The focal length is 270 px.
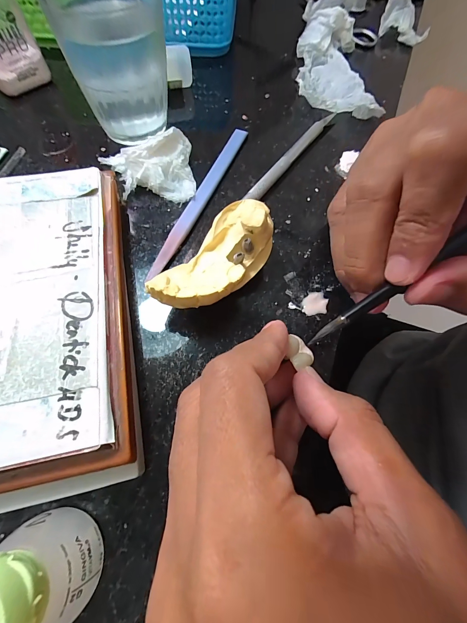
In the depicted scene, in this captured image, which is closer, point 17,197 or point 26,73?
point 17,197

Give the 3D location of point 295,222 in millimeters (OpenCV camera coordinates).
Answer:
(37, -54, 168)

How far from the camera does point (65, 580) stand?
0.076 metres

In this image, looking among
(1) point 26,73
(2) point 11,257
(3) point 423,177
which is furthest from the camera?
(1) point 26,73

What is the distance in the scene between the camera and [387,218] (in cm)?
10.3

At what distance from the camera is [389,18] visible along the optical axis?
260mm

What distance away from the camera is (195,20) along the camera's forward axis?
0.726ft

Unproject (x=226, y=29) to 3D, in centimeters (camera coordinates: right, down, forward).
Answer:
(-0.7, -23.6, 22.9)

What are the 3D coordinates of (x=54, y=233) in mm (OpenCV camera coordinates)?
(-87, -38, 127)

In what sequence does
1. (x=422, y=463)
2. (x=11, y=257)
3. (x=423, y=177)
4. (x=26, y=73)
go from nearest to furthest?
(x=423, y=177) < (x=11, y=257) < (x=26, y=73) < (x=422, y=463)

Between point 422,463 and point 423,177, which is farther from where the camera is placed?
point 422,463

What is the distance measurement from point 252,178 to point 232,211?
0.196ft

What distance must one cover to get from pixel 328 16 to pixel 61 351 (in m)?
0.327

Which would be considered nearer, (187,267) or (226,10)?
(187,267)

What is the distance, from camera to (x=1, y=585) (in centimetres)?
6.0

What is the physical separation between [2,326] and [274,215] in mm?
149

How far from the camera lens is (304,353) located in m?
0.115

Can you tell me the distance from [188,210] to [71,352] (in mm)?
104

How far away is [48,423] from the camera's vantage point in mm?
90

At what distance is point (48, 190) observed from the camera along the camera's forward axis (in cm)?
13.9

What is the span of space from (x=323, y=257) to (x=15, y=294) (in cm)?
15.2

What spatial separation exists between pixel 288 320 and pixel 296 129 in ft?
0.517

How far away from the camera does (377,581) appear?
52 mm
